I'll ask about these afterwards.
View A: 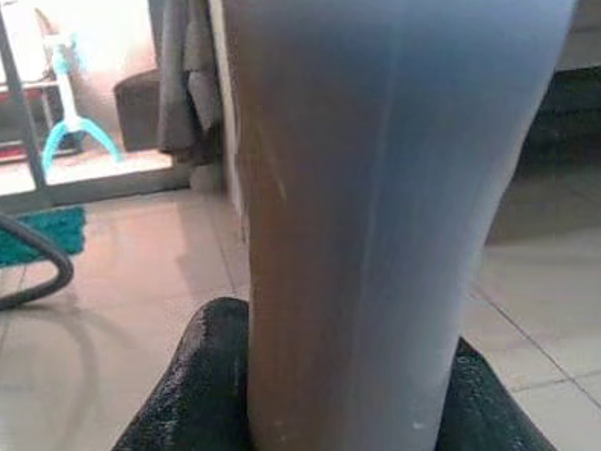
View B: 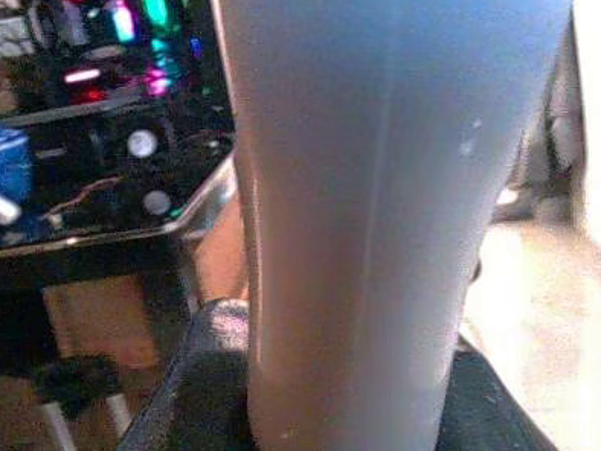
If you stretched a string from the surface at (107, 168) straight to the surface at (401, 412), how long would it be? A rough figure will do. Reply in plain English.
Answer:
The actual distance between the surface at (107, 168) and the surface at (401, 412) is close to 118 cm.
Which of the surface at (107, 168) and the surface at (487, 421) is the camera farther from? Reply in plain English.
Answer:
Given the surface at (107, 168) and the surface at (487, 421), the farther one from the lens is the surface at (107, 168).
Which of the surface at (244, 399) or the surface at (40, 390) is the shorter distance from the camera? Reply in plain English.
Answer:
The surface at (244, 399) and the surface at (40, 390) differ in depth, and the closer of them is the surface at (244, 399).
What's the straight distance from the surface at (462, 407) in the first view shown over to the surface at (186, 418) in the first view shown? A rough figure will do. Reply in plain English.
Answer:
The vector from the surface at (462, 407) in the first view shown to the surface at (186, 418) in the first view shown has a length of 3 cm.
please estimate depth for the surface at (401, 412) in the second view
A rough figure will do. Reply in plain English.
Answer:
The camera sees the surface at (401, 412) in the second view at a depth of 6 cm.
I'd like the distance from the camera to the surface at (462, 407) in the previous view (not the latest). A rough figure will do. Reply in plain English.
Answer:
In camera coordinates, the surface at (462, 407) in the previous view (not the latest) has a depth of 7 cm.
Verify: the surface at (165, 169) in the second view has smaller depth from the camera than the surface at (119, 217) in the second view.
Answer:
No.
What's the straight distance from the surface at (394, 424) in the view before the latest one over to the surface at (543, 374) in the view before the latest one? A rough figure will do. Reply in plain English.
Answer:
The real-world distance between the surface at (394, 424) in the view before the latest one and the surface at (543, 374) in the view before the latest one is approximately 112 cm.
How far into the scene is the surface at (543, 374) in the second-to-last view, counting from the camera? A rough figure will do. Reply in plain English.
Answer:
Seen from the camera, the surface at (543, 374) in the second-to-last view lies at a depth of 107 cm.
